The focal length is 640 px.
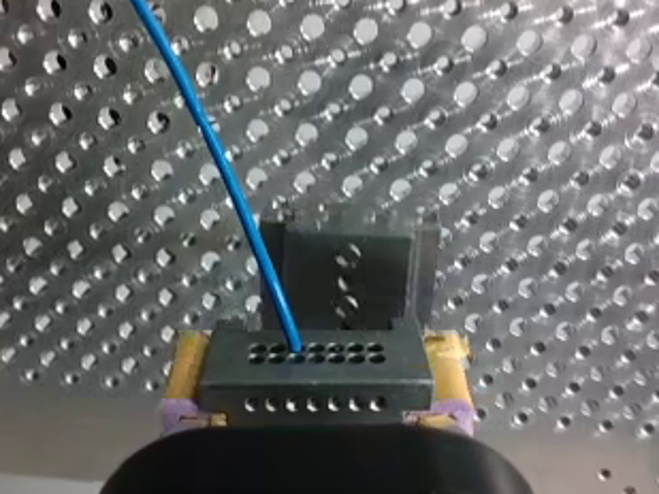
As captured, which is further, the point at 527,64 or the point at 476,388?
the point at 476,388

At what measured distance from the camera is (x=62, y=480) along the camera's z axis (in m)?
0.34

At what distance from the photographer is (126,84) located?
25.3cm

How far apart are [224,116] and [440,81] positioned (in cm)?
8.5

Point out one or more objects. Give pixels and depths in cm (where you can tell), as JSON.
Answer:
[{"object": "holder", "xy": [350, 275], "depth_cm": 14.6}, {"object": "blue cable", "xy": [207, 139]}, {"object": "connector", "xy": [314, 377]}, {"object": "perforated table", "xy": [602, 150], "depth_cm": 25.7}]

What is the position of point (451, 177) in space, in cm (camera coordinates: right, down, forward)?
(4.9, -2.8, 26.4)

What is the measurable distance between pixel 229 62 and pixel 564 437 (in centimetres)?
23.4

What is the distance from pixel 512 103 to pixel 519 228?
53 millimetres

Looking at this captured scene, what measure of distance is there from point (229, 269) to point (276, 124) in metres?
0.07

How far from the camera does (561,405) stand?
30.7cm

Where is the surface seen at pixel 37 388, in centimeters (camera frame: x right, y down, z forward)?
(-14.6, 7.1, 31.7)

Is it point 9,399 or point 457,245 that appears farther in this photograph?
point 9,399

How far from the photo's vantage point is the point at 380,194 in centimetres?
26.8

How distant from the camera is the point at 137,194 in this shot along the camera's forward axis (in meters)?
0.27

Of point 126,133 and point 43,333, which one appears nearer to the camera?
point 126,133

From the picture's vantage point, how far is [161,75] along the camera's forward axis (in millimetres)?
253

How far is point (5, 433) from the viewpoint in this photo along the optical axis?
330mm

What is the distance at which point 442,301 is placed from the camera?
287 millimetres
